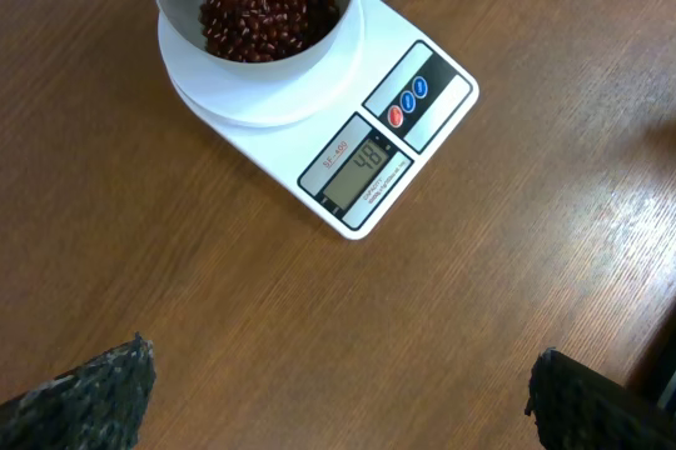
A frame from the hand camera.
(1) Tell me the end-effector-frame translation to the scale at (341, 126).
Solution: left: 0.2 in / up: 0.3 in / forward: 8.7 in
